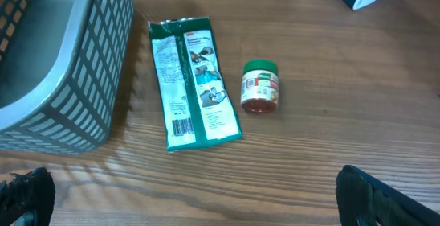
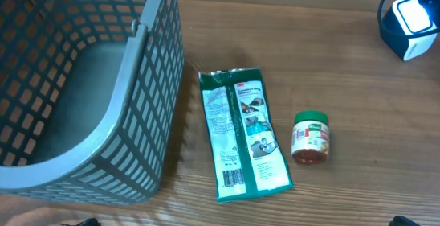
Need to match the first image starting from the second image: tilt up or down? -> Down.
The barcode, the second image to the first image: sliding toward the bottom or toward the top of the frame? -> Toward the top.
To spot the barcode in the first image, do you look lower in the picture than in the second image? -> No.
